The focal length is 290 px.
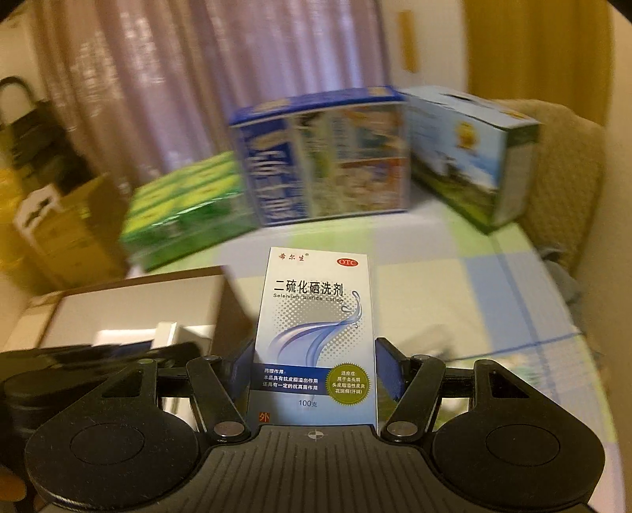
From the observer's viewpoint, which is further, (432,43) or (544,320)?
(432,43)

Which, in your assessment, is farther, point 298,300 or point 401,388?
point 298,300

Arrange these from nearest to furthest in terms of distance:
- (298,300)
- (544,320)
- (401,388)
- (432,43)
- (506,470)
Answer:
(506,470) → (401,388) → (298,300) → (544,320) → (432,43)

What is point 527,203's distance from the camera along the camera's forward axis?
59.4cm

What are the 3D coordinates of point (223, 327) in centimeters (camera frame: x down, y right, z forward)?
(6.0, -10.2, 30.5)

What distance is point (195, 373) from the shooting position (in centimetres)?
8.1

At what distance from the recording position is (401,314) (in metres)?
0.39

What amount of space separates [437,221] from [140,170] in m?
1.66

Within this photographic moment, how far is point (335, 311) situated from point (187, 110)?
1.53m

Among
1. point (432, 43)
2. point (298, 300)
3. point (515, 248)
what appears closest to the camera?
point (298, 300)

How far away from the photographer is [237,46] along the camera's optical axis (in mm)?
1012

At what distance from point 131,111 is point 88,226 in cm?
76.8

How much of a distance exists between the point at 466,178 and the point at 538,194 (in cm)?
32.7

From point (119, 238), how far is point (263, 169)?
951mm

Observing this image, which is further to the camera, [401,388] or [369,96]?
[369,96]

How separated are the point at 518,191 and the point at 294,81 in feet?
3.73

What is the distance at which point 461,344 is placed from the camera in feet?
1.13

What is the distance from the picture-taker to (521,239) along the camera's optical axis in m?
0.44

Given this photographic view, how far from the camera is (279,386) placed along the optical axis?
0.12 m

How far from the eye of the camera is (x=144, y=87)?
43.08 inches

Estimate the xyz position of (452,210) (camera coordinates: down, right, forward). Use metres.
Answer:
(-0.121, 0.264, 0.525)

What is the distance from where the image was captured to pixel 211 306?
0.40m

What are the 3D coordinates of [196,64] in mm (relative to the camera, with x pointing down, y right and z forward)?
(-932, -544, 995)
